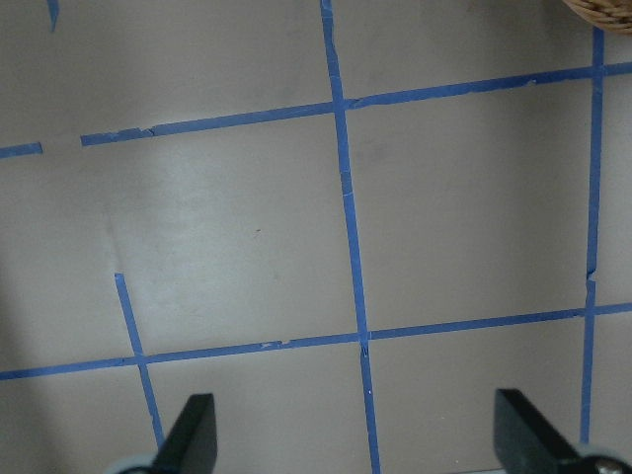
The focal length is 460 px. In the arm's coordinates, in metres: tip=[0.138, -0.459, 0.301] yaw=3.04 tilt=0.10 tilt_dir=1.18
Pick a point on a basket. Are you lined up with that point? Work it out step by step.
Basket: pixel (610, 15)
Where the gripper would land: (338, 232)
Gap right in the picture: about 0.202 m
Gap up in the picture: about 0.175 m
Picture right, in the arm's axes = (cos(yaw), sin(yaw)) = (cos(3.04), sin(3.04)) = (-0.995, 0.101)
Picture up, in the arm's axes = (-sin(yaw), cos(yaw)) = (-0.101, -0.995)
Move = gap right * picture right + gap up * picture up = 0.202 * (-0.995, 0.101) + 0.175 * (-0.101, -0.995) = (-0.219, -0.154) m
Goal = tip + move = (0.138, -0.459) + (-0.219, -0.154) = (-0.081, -0.613) m
Length of the move = sqrt((-0.219)^2 + (-0.154)^2) = 0.268 m
Lined up (within 0.02 m)? 0.268 >= 0.02, so no
